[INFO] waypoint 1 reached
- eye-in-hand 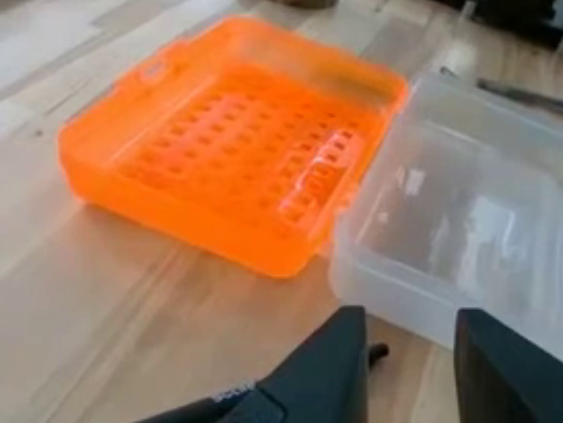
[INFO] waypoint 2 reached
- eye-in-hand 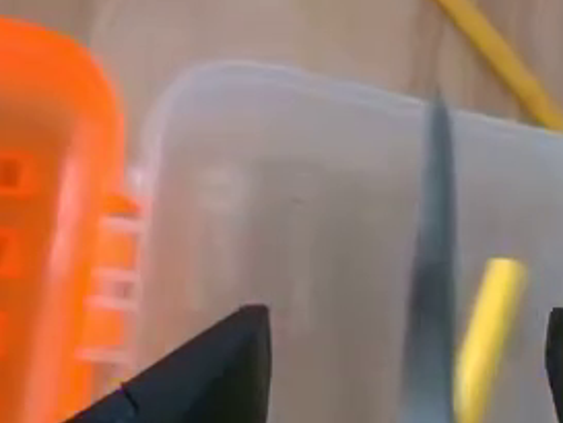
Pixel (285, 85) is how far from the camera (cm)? 13.5cm
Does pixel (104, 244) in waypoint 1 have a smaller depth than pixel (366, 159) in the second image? No
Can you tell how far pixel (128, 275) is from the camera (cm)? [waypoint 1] 30.2cm
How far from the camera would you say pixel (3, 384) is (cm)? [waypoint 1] 24.8cm
